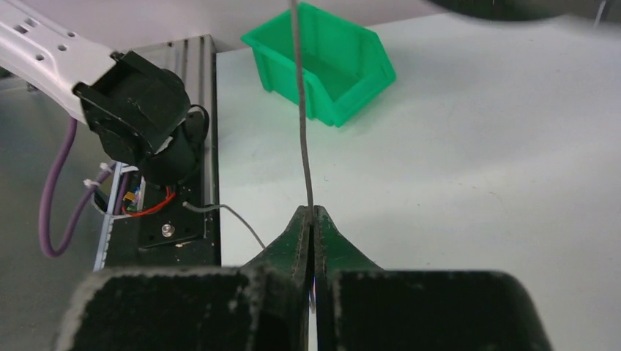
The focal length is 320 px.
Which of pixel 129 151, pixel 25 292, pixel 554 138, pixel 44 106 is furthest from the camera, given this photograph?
pixel 44 106

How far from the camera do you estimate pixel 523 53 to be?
0.485m

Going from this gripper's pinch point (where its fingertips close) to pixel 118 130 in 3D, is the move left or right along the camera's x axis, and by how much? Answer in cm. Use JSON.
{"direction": "left", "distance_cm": 17.1}

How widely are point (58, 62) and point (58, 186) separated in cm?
21.8

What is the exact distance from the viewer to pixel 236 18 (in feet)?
1.867

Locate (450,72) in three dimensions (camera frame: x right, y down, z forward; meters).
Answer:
(0.206, -0.158, 0.472)

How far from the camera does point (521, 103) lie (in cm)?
42.4

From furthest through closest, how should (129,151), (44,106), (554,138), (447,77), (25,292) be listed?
1. (44,106)
2. (447,77)
3. (554,138)
4. (25,292)
5. (129,151)

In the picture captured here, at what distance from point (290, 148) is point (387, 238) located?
0.169m

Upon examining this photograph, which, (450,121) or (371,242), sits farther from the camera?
(450,121)

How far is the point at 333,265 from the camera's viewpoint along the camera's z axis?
0.079 metres

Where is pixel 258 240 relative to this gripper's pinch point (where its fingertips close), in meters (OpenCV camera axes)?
(-0.059, 0.052, 0.192)

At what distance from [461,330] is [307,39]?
1.710 ft

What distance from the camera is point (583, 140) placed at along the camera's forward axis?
0.382m

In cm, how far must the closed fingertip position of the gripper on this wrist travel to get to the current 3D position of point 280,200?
22.1

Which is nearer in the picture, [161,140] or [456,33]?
[161,140]

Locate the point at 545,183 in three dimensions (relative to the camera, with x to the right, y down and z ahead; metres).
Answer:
(0.262, 0.008, 0.352)

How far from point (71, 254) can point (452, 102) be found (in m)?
0.509

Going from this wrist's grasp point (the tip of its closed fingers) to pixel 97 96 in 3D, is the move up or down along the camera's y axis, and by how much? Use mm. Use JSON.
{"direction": "up", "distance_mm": 85}

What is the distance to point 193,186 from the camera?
14.85 inches

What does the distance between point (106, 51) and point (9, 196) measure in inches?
10.94

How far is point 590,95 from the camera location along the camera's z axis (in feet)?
1.390

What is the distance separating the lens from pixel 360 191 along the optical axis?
36.6 cm

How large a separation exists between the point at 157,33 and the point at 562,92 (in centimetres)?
65.7

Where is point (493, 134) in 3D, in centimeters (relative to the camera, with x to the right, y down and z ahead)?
(22.9, -5.3, 39.8)

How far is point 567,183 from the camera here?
0.351 meters

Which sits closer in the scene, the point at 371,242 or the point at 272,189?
the point at 371,242
